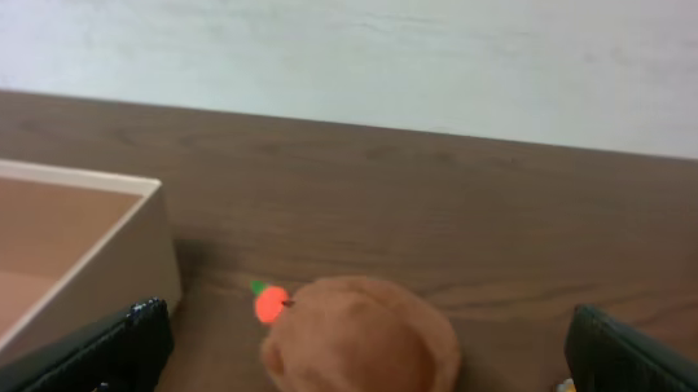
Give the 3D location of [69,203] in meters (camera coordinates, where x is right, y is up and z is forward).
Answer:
(-0.189, -0.005, 0.289)

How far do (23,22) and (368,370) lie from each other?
65.5cm

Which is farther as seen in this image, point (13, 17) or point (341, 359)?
point (13, 17)

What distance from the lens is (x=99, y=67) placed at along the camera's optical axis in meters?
0.588

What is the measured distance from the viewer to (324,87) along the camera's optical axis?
57.3cm

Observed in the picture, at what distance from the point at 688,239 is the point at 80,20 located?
77.1 cm

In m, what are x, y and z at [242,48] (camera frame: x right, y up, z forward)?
(-0.140, 0.196, 0.553)

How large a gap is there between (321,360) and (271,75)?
0.448 m

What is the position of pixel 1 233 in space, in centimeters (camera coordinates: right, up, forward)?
(-24.9, -2.7, 30.8)

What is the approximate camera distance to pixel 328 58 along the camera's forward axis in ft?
1.808

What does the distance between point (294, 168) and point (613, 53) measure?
43.3 centimetres

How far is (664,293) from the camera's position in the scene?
0.356 metres

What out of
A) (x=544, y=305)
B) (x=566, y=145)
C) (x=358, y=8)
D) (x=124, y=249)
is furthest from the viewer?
(x=566, y=145)

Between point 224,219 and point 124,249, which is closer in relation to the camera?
point 124,249

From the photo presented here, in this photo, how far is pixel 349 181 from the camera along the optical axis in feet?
1.565

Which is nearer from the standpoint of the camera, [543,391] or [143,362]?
[143,362]

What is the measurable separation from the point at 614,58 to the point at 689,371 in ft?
1.921

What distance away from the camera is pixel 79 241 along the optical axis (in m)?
0.305

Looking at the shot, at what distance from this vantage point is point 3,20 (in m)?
0.564

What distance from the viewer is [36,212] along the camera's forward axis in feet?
0.972

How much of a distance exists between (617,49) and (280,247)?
0.490 m

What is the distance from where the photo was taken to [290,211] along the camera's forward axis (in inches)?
16.60

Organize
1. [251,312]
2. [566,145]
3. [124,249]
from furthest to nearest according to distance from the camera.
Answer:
[566,145]
[251,312]
[124,249]
